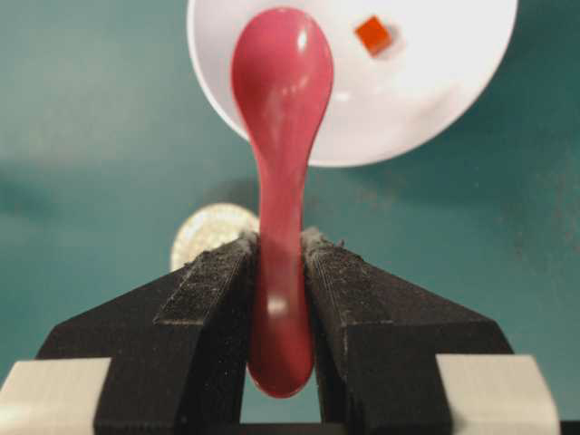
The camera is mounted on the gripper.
1. How much further away from here is pixel x=569, y=225 than pixel x=477, y=82? Roughly is fine.
44 millimetres.
2. Measure the straight-line distance from pixel x=569, y=225 to pixel x=440, y=272. Roughly is fine.
70 millimetres.
3. What's the camera's distance to pixel x=545, y=98? Roughly is fine.
315 millimetres.
4. Can you tell how far pixel x=393, y=201 is from the camera? Roughly is fine.
334 millimetres.
5. Would pixel x=129, y=106 be more than 200 millimetres from the camera in this shot?
Yes.
